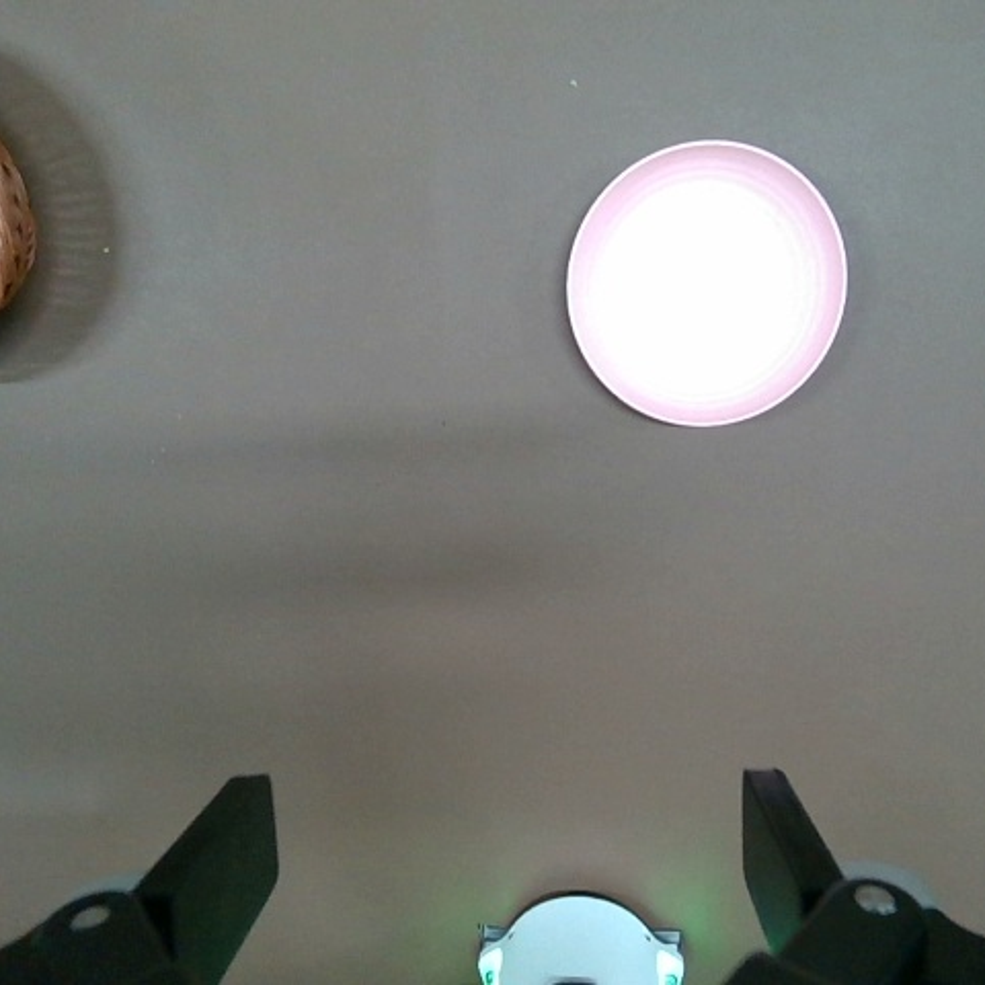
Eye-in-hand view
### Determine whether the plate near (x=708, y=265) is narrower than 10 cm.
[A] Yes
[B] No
B

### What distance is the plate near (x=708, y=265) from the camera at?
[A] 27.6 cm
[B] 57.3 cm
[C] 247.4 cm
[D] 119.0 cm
B

